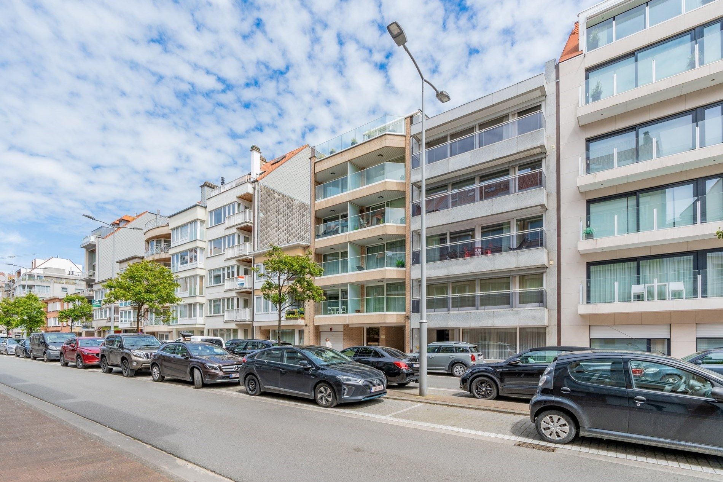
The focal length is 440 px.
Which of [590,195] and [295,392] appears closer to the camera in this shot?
[295,392]

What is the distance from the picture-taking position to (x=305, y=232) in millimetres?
38188

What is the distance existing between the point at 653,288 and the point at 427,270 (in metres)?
11.0

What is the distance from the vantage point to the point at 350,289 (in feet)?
94.0

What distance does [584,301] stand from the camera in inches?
781

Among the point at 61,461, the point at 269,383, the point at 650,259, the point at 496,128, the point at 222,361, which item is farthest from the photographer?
the point at 496,128

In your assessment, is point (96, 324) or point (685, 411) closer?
point (685, 411)

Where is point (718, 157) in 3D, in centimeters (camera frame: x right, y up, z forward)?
(1364, 319, 1670)

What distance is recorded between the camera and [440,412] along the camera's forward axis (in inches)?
396

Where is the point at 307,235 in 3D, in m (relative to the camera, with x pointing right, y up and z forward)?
(-4.58, 0.50, 37.22)

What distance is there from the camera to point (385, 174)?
90.9 feet

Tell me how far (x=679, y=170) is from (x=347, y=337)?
20.9 meters

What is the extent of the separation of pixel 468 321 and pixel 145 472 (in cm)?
1947

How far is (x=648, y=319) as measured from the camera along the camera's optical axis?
18.3 meters

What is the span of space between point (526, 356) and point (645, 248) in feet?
36.5

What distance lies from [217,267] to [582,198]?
1190 inches

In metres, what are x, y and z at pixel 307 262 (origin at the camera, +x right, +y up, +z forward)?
(-2.86, -1.12, 23.09)

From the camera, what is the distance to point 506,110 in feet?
77.6

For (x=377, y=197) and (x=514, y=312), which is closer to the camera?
(x=514, y=312)

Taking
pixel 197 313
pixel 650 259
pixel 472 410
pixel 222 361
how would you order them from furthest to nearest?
pixel 197 313
pixel 650 259
pixel 222 361
pixel 472 410

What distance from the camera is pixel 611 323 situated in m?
19.2

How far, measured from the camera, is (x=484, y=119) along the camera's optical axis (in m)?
24.7

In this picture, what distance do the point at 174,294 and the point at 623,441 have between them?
36.1 meters
